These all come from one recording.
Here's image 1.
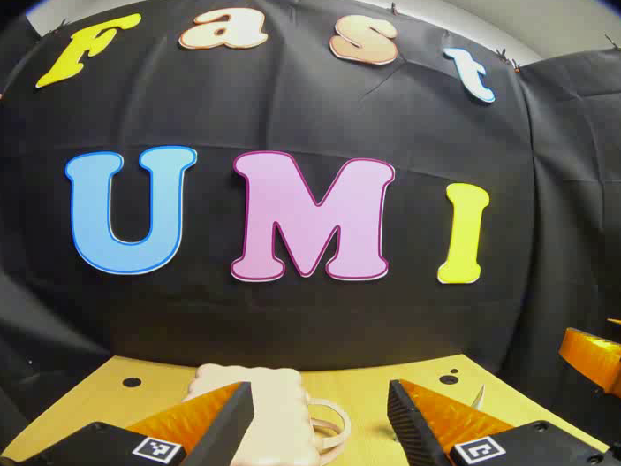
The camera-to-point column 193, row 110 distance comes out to 59 cm.
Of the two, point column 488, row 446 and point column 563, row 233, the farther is point column 563, row 233.
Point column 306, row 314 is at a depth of 66 cm.
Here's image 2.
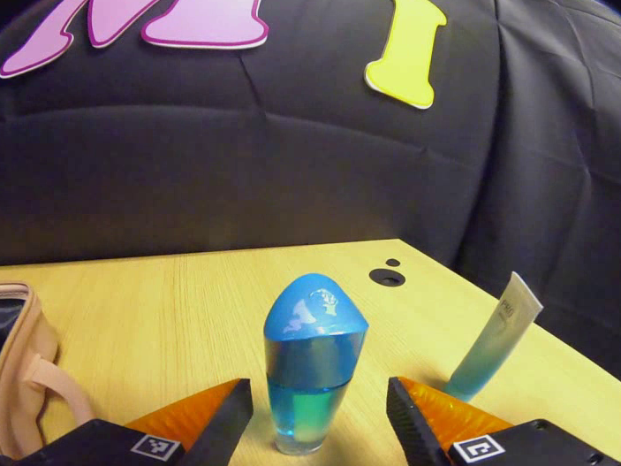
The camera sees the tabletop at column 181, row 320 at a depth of 26 cm.
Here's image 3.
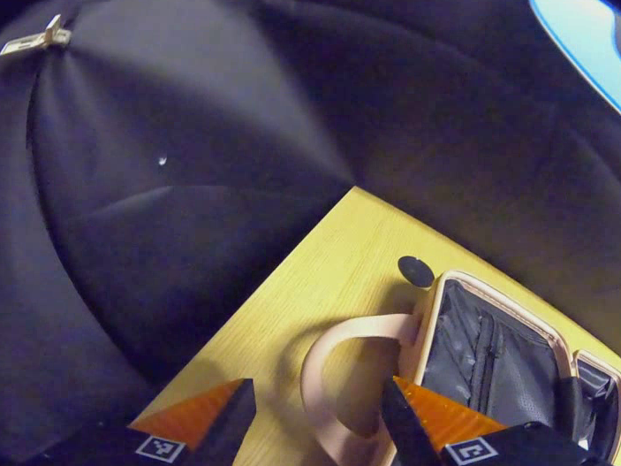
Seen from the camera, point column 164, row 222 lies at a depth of 39 cm.
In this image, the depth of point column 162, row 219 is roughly 39 cm.
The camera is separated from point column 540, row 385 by 19 cm.
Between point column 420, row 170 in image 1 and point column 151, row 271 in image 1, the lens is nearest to point column 151, row 271 in image 1.
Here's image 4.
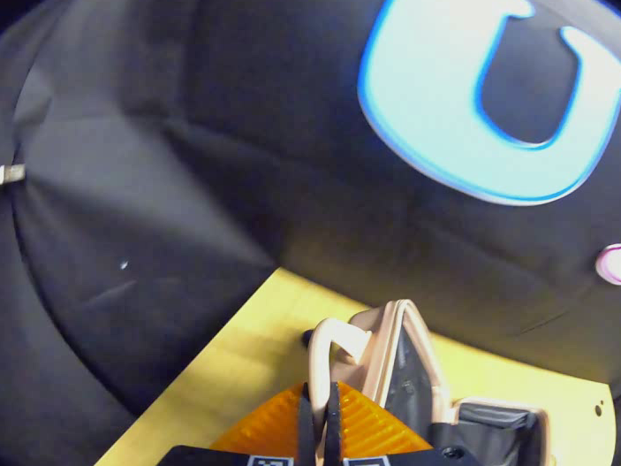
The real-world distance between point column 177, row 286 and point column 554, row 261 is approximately 66 cm.
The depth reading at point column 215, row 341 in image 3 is 22 cm.
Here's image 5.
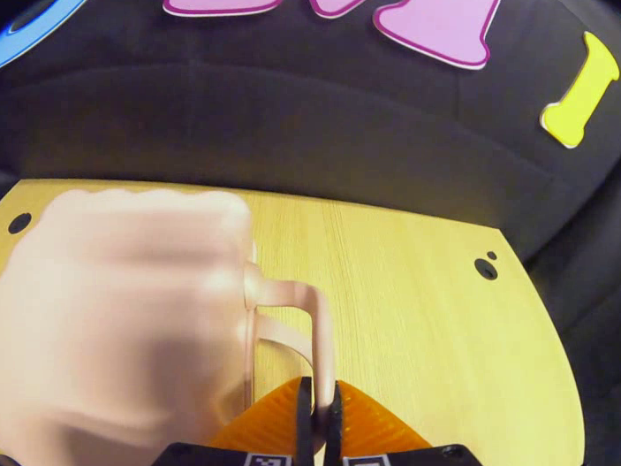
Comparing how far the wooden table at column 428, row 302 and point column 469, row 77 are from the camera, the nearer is point column 469, row 77.
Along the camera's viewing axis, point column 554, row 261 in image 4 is 27 cm out.
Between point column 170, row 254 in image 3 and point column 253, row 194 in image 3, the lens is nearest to point column 170, row 254 in image 3.
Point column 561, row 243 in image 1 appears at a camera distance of 67 cm.
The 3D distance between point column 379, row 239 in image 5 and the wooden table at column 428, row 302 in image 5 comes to 15 cm.
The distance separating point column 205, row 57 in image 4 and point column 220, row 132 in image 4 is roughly 12 cm.
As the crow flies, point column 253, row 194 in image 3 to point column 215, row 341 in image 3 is 30 cm.
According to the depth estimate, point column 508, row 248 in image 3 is 37 cm from the camera.
